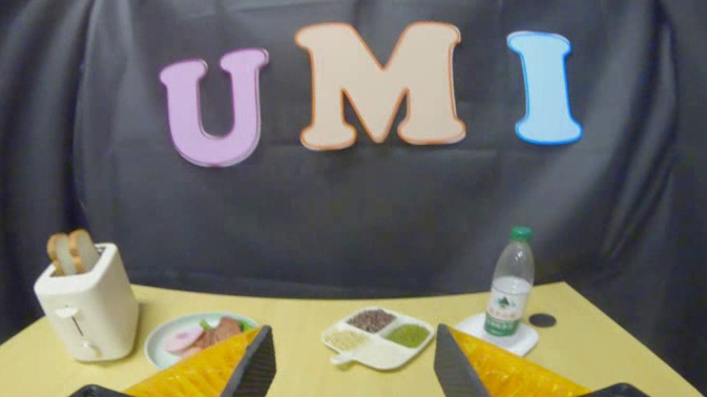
[INFO] deeper object, the divided snack dish at (379, 334) vs the white toaster at (88, 315): The divided snack dish.
[INFO] est. distance the divided snack dish at (379, 334) to the white toaster at (88, 315): 45.7 centimeters.
[INFO] the surface at (273, 211) vs the surface at (317, 377) depth delta: 33.0 centimeters.
[INFO] the surface at (433, 232) camera distance: 74.2 centimeters.
[INFO] the surface at (148, 394) distance to camera: 7.4 centimeters.
[INFO] the surface at (637, 124) compared to the surface at (408, 333), nearer: The surface at (408, 333).
[INFO] the surface at (209, 298) range from camera: 67.9 centimeters.
